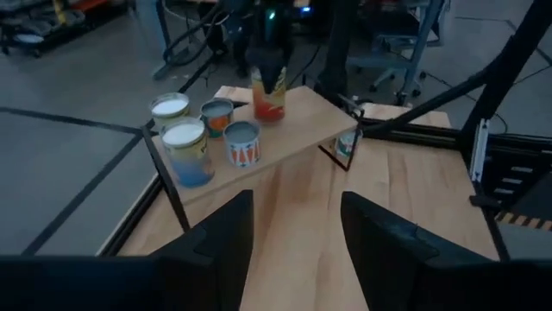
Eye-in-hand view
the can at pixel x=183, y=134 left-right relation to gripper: Left.
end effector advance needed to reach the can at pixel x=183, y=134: 31.5 centimetres.
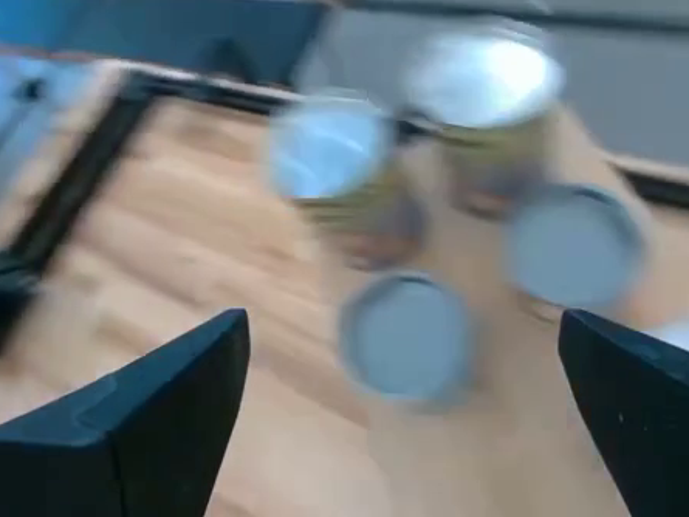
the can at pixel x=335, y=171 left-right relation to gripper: Left.
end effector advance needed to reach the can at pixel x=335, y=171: 15.3 centimetres.
